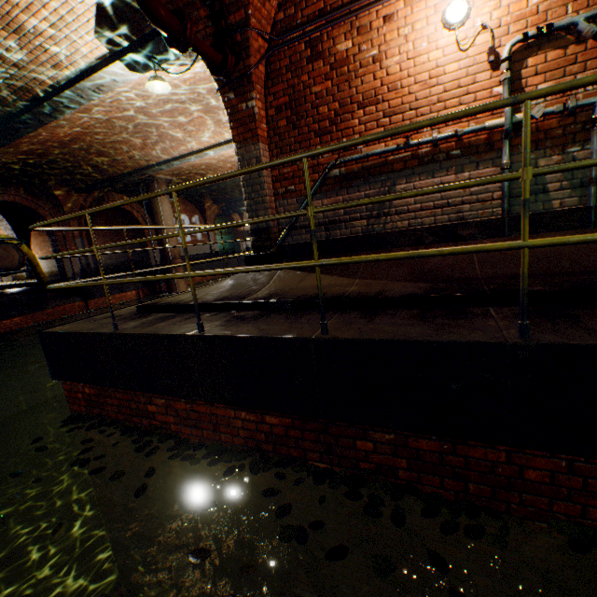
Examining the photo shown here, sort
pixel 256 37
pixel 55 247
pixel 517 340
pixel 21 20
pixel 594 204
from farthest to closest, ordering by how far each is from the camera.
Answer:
pixel 55 247, pixel 21 20, pixel 256 37, pixel 594 204, pixel 517 340

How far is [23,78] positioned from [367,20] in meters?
6.75

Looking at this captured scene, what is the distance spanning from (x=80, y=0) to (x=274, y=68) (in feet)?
10.3

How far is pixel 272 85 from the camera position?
4258mm

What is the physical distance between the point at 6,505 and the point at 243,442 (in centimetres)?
1013

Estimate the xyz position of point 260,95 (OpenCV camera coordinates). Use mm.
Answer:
(-538, -2891, 4254)

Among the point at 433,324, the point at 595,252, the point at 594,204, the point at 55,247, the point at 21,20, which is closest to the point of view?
the point at 433,324

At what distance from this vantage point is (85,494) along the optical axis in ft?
26.9

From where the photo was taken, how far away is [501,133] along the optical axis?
131 inches

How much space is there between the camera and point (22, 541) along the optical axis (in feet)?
23.2

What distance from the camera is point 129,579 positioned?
466cm

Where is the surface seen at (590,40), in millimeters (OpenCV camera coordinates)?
(2845, -2509, 2904)

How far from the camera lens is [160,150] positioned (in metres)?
10.9

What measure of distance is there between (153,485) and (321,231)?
160 inches

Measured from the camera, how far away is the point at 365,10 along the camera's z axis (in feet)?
11.7

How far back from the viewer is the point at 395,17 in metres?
3.50

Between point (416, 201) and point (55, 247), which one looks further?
point (55, 247)

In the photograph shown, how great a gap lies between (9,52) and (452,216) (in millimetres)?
7952

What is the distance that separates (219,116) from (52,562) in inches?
461

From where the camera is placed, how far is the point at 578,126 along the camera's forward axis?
121 inches

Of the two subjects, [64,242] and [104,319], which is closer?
[104,319]

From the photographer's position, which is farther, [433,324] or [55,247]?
[55,247]

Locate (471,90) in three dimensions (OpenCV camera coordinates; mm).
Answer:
(1949, -2337, 3361)
